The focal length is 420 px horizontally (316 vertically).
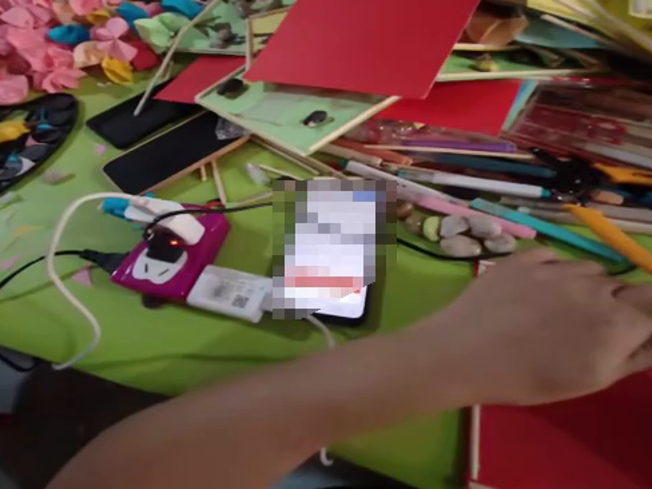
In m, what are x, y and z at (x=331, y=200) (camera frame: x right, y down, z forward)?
(0.005, -0.052, 0.374)

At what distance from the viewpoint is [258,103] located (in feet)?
1.26

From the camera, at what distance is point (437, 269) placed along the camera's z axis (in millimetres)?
362

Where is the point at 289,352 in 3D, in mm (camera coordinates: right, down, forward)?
(-27, 99, 338)

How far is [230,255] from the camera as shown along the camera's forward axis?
0.37m

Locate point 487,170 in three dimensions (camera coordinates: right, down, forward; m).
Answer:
(0.144, -0.088, 0.375)

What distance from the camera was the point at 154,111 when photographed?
1.466 ft

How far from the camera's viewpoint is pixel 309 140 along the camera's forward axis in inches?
13.00

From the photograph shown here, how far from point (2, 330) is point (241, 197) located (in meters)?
0.24

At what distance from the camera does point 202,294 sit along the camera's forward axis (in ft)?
1.07

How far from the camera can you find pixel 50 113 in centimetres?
45.5

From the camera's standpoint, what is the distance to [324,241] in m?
0.38

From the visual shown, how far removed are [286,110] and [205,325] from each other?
247 millimetres

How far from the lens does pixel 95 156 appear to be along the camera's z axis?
424 millimetres
